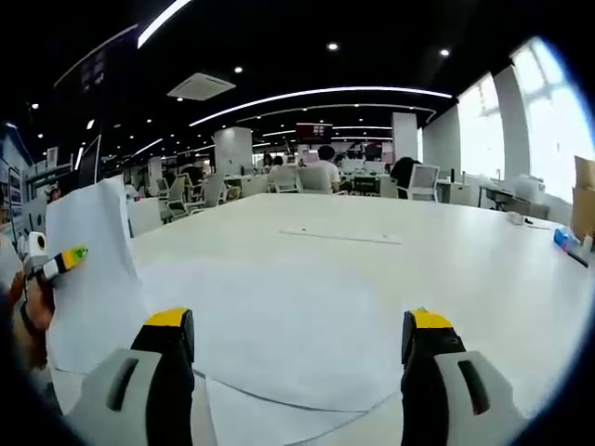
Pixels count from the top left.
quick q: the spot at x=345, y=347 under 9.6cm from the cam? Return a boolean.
False

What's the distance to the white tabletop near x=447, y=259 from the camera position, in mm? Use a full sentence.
The white tabletop near x=447, y=259 has a depth from the camera of 293mm.

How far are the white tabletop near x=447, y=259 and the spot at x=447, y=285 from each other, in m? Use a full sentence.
A string stretched from the white tabletop near x=447, y=259 to the spot at x=447, y=285 would measure 0.096m.

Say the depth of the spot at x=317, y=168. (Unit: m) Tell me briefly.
The depth of the spot at x=317, y=168 is 2.303m.

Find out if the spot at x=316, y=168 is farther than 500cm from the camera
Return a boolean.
False

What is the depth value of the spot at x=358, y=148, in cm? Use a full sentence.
The estimated depth of the spot at x=358, y=148 from the camera is 515.6cm.

